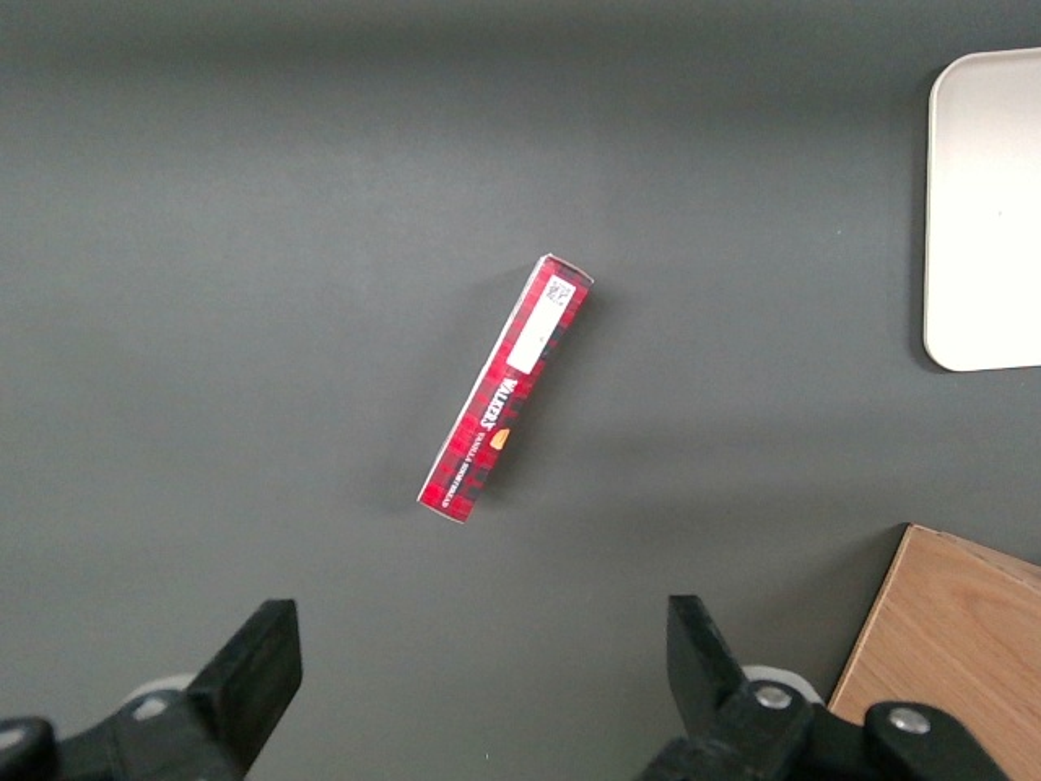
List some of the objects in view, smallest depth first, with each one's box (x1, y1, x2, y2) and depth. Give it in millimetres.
red shortbread box: [418, 255, 594, 522]; 458 mm
wooden block: [830, 526, 1041, 781]; 502 mm
white tray: [924, 49, 1041, 371]; 553 mm

